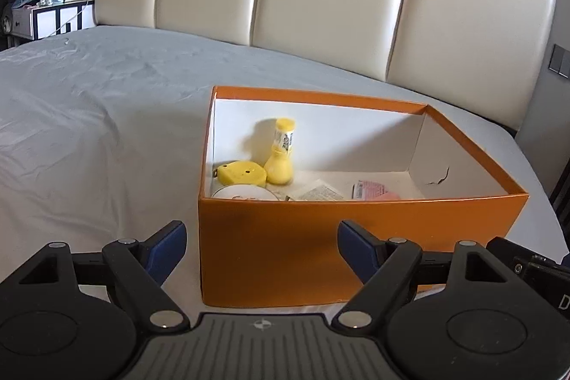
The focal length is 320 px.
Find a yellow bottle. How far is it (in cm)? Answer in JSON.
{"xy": [280, 169], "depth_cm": 39.7}
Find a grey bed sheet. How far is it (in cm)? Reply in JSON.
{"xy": [72, 138], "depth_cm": 44.3}
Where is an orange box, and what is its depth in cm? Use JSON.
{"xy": [263, 253], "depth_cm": 21.5}
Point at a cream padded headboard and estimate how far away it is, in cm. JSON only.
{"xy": [443, 12], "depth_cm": 73.3}
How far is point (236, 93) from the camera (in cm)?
37.4
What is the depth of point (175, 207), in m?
0.347
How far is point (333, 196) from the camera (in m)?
0.347
